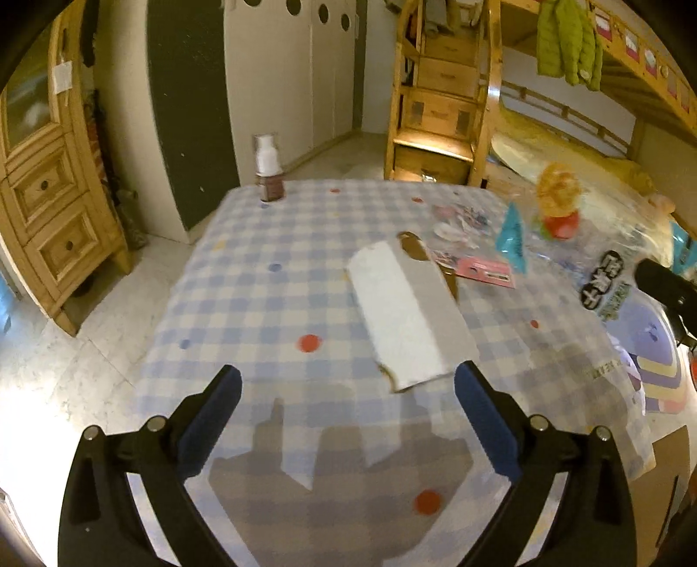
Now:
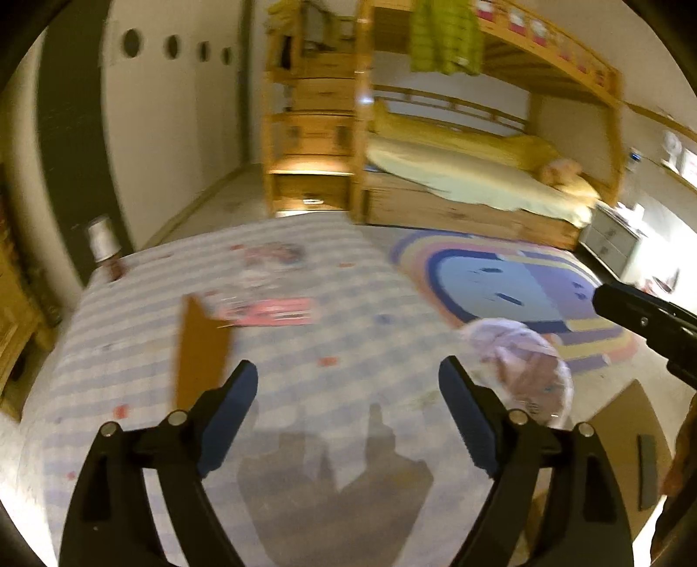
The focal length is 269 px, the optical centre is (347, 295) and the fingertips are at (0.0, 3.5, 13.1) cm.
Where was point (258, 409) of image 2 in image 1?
[493, 355]
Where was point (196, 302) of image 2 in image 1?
[417, 242]
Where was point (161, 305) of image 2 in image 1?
[346, 236]
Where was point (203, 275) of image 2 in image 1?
[390, 218]
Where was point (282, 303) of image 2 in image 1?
[485, 263]
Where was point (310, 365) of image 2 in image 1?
[524, 324]
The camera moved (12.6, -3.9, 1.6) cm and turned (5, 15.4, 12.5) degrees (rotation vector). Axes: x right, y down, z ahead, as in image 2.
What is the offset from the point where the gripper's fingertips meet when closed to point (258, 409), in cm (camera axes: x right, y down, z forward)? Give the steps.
Same point in image 1: (493, 355)
Lens distortion: too large to triangulate
Depth: about 17.3 cm
Right of the camera: about -6.4 cm
Down from the camera: about 8.2 cm
From the fingertips = (right, down, depth) - fingertips = (-6.4, 8.2, 17.3) - (0.0, 3.5, 13.1) = (-6.4, 4.7, 4.2) cm
Between the fingers? no
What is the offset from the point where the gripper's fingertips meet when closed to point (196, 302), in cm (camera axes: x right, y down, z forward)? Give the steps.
Same point in image 1: (417, 242)
Lens distortion: too large to triangulate
Depth: about 21.9 cm
Right of the camera: about -13.9 cm
Down from the camera: about 0.7 cm
From the fingertips = (right, down, depth) - fingertips = (-13.9, 0.7, 21.9) - (0.0, 3.5, 13.1) = (-13.9, -2.8, 8.8) cm
Between the fingers? no
